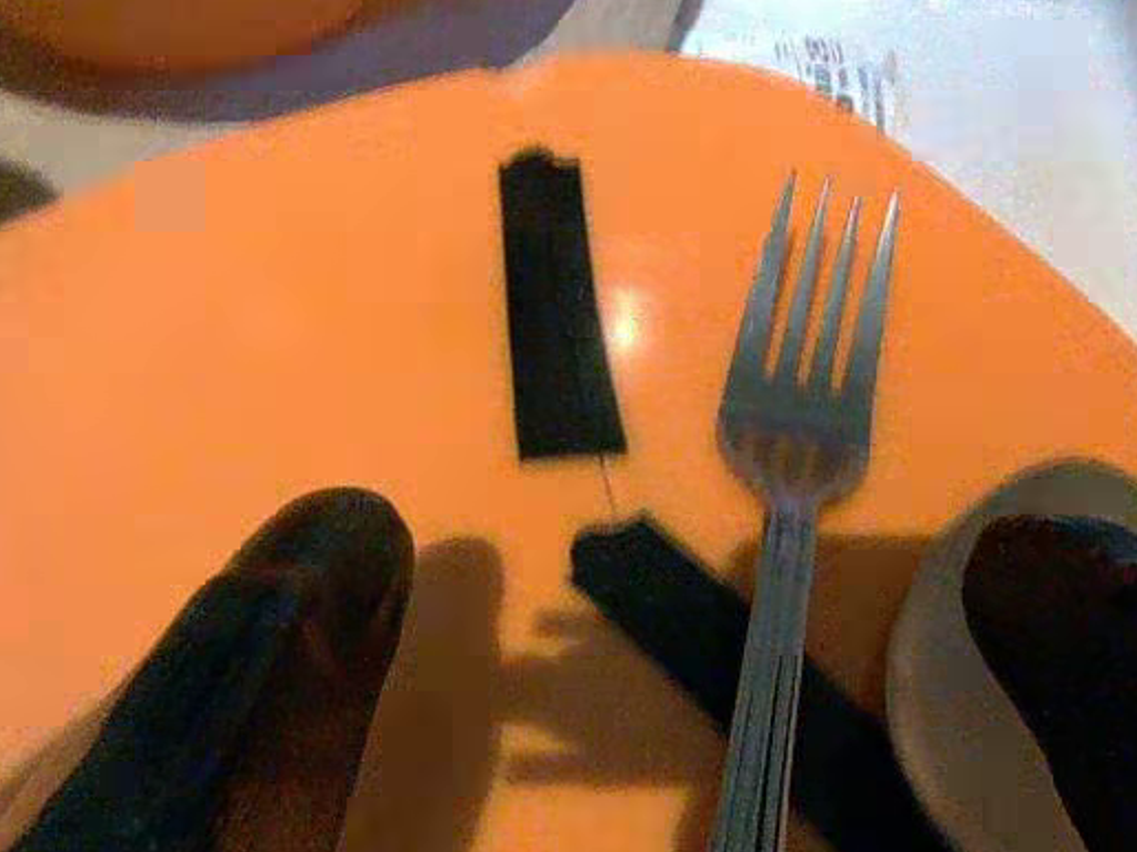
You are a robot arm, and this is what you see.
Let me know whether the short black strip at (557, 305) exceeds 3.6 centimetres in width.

Nope.

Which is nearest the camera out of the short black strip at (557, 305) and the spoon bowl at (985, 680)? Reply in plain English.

From the camera's viewpoint, the closer of the short black strip at (557, 305) and the spoon bowl at (985, 680) is the spoon bowl.

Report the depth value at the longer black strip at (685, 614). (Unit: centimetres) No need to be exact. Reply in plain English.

The longer black strip at (685, 614) sits 12 centimetres from the camera.

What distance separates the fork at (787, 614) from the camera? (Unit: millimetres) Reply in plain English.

Along the camera's viewing axis, the fork at (787, 614) is 113 millimetres out.

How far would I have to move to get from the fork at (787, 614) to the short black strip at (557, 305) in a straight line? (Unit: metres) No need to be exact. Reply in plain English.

Between the fork at (787, 614) and the short black strip at (557, 305), the distance is 0.06 metres.

